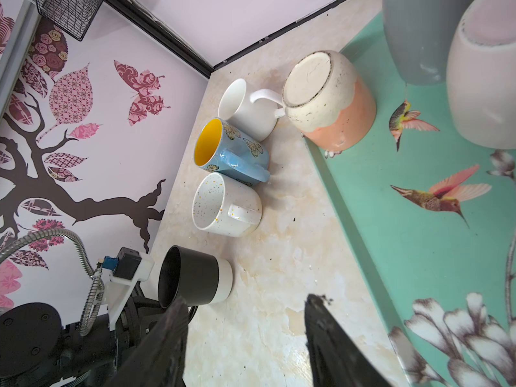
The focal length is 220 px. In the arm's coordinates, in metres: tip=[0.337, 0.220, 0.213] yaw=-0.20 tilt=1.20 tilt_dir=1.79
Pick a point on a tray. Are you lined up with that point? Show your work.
Tray: at (413, 241)
Spot straight below the gripper: (382, 315)
Error right in the image ~ 0.042 m
Error up in the image ~ 0.058 m
Image right, in the arm's axes = (cos(yaw), sin(yaw)) = (cos(-0.20), sin(-0.20)) = (0.980, -0.199)
Image up, in the arm's axes = (-sin(yaw), cos(yaw)) = (0.199, 0.980)
Move = error right * image right + error up * image up = 0.042 * (0.980, -0.199) + 0.058 * (0.199, 0.980) = (0.053, 0.048) m
Target = tip + move = (0.337, 0.220) + (0.053, 0.048) = (0.390, 0.268) m
Length of the move = sqrt(0.053**2 + 0.048**2) = 0.072 m
Lined up (within 0.02 m)? 0.072 >= 0.02, so no
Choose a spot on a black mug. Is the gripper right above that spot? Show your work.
Black mug: at (194, 278)
Spot straight below the gripper: (382, 315)
Error right in the image ~ -0.230 m
Error up in the image ~ 0.051 m
Image right, in the arm's axes = (cos(yaw), sin(yaw)) = (cos(-0.20), sin(-0.20)) = (0.980, -0.199)
Image up, in the arm's axes = (-sin(yaw), cos(yaw)) = (0.199, 0.980)
Move = error right * image right + error up * image up = -0.230 * (0.980, -0.199) + 0.051 * (0.199, 0.980) = (-0.215, 0.096) m
Target = tip + move = (0.337, 0.220) + (-0.215, 0.096) = (0.122, 0.316) m
Length of the move = sqrt((-0.215)**2 + 0.096**2) = 0.235 m
Lined up (within 0.02 m)? 0.235 >= 0.02, so no
